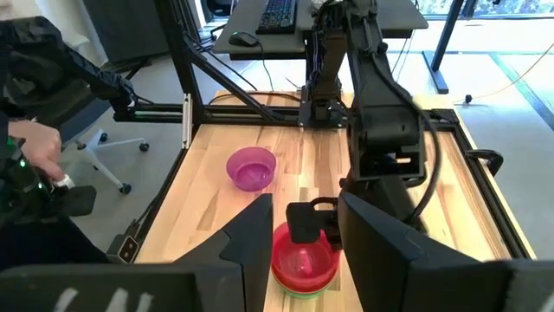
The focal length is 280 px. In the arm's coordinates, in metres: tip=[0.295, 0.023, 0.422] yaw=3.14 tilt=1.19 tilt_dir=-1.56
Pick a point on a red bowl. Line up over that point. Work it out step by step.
Red bowl: at (305, 263)
Going straight down, the gripper lands: below the picture
Gap right in the picture ≈ 0.014 m
Gap up in the picture ≈ 0.172 m
Picture right, in the arm's axes = (cos(yaw), sin(yaw)) = (cos(3.14), sin(3.14)) = (-1.000, 0.002)
Picture up, in the arm's axes = (-sin(yaw), cos(yaw)) = (-0.002, -1.000)
Move = gap right × picture right + gap up × picture up = 0.014 × (-1.000, 0.002) + 0.172 × (-0.002, -1.000) = (-0.014, -0.172) m
Goal = tip + move = (0.295, 0.023) + (-0.014, -0.172) = (0.281, -0.149) m
Length of the move = √((-0.014)² + (-0.172)²) = 0.173 m
Lined up already (within 0.02 m)? 0.173 ≥ 0.02, so no
